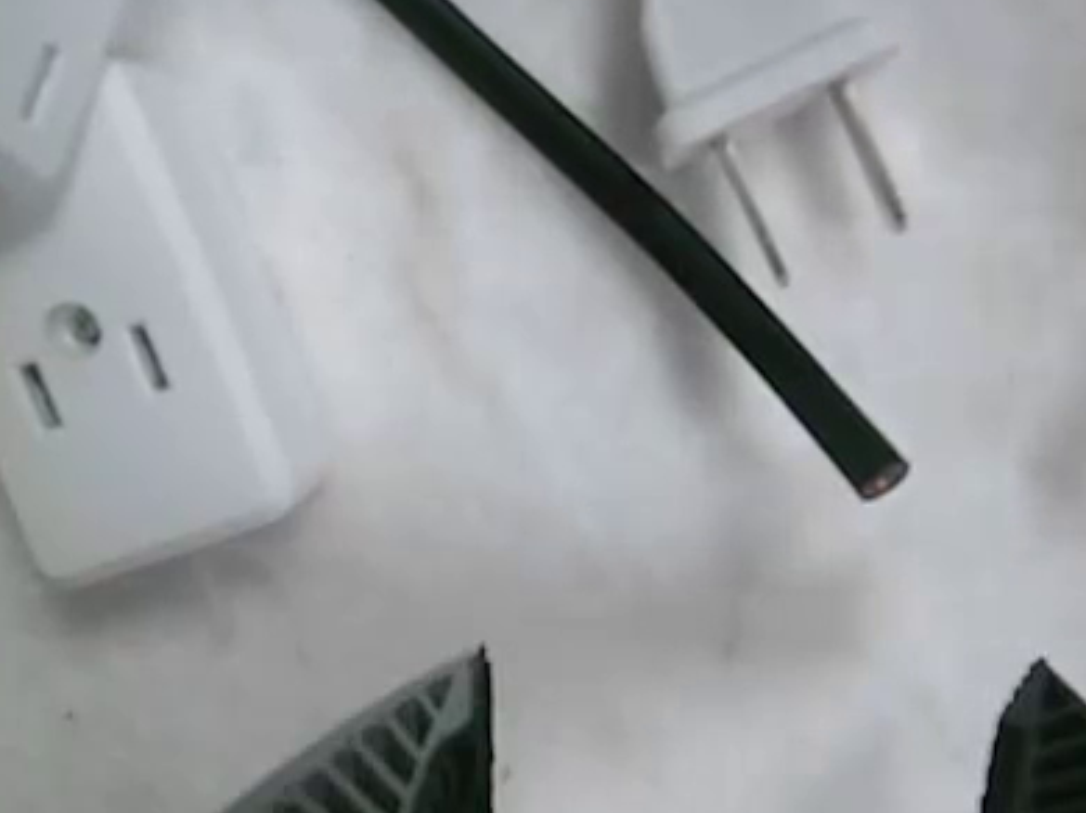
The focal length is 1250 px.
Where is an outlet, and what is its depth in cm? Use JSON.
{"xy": [112, 329], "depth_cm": 12.4}
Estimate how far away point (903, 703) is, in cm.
14.2
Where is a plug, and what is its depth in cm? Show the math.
Pixel: (750, 37)
Edges: (646, 47), (851, 8)
Span in the image = √((851 - 646)² + (47 - 8)²) = 209 px
True span ≈ 2.1 cm
Distance from the camera = focal length × true span / span in the image = 1250 × 2.1 / 209 = 12.6 cm
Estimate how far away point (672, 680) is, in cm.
14.5
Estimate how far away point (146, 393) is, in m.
0.12
